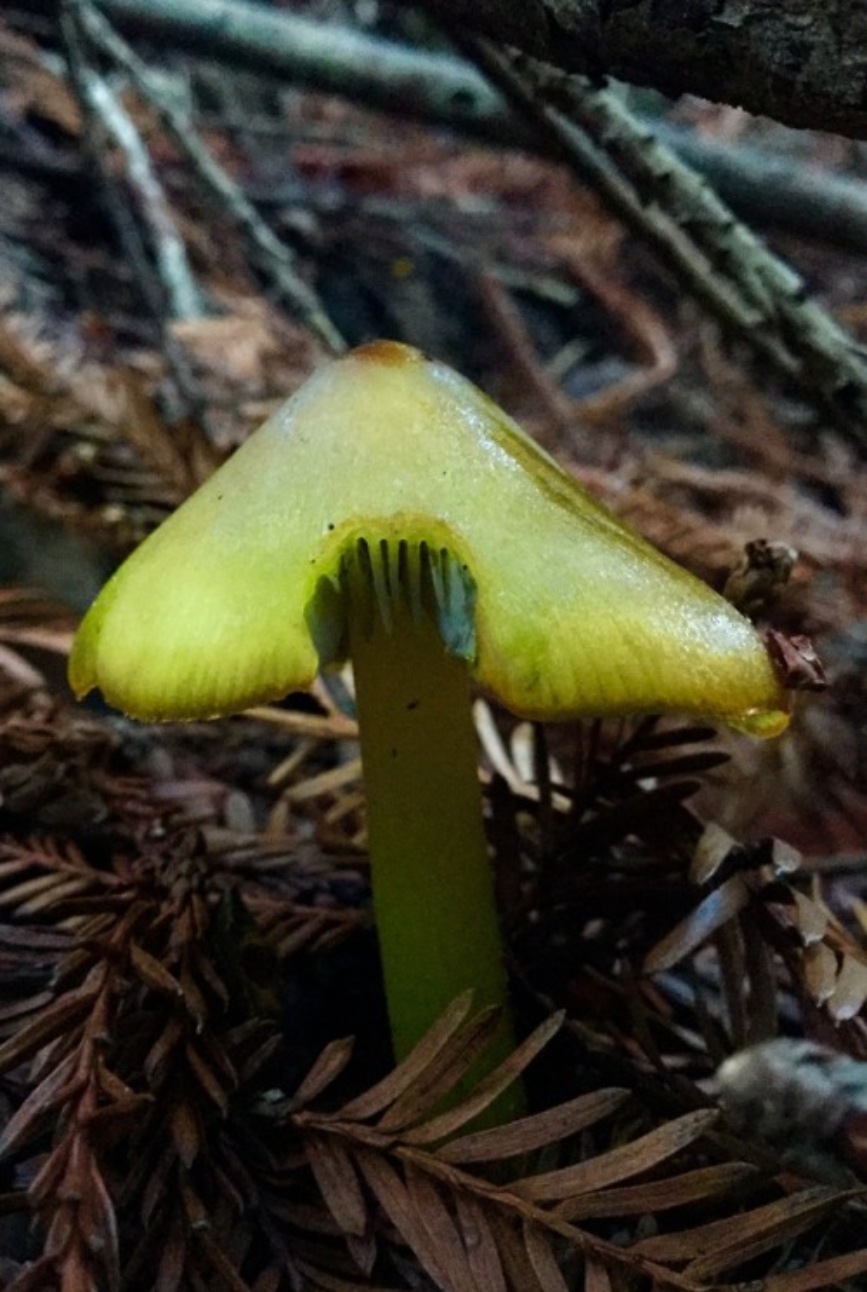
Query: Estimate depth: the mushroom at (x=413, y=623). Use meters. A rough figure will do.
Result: About 0.12 meters from the camera.
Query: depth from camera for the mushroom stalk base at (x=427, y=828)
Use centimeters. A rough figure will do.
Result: Depth: 12 centimeters.
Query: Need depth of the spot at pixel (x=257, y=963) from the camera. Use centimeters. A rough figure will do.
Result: I'd say 12 centimeters.
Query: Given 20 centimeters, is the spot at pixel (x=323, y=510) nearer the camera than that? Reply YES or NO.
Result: YES
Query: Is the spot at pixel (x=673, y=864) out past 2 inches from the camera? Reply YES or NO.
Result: YES
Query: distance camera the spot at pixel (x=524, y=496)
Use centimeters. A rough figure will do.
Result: 11 centimeters, roughly.
